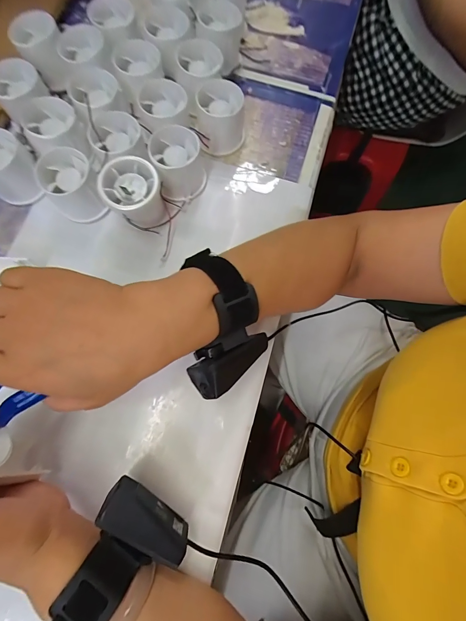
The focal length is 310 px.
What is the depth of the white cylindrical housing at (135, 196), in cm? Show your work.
Endpoints: (137, 156), (137, 226)
Actual size ≈ 7.0 cm
Apparent size = 226 - 156 = 70 px
Distance from the camera = focal length × actual size / apparent size = 310 × 7.0 / 70 = 31.0 cm
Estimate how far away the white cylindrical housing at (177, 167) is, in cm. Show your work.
Endpoints: (177, 124), (177, 200)
Actual size ≈ 8.0 cm
Apparent size = 200 - 124 = 76 px
Distance from the camera = focal length × actual size / apparent size = 310 × 8.0 / 76 = 32.6 cm
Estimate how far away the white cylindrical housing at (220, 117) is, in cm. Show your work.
Endpoints: (220, 78), (220, 156)
Actual size ≈ 8.7 cm
Apparent size = 156 - 78 = 78 px
Distance from the camera = focal length × actual size / apparent size = 310 × 8.7 / 78 = 34.6 cm
